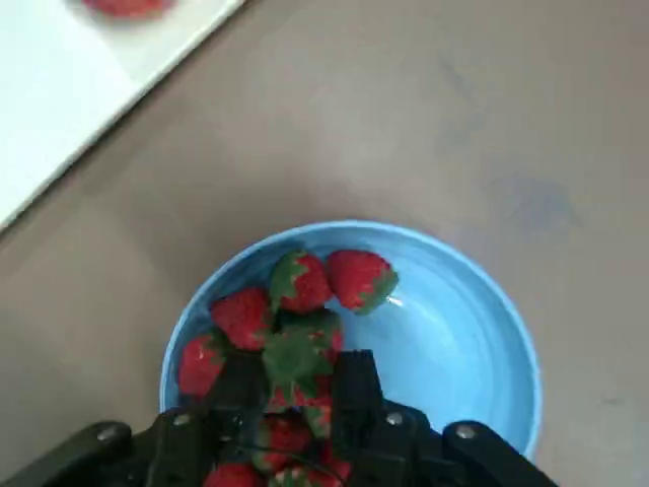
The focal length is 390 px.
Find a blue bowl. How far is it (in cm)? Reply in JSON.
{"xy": [449, 340], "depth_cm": 22.0}
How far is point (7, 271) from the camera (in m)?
0.221
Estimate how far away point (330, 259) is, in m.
0.204
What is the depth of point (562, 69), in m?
0.202
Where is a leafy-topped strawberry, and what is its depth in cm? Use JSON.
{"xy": [241, 314], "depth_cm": 19.3}
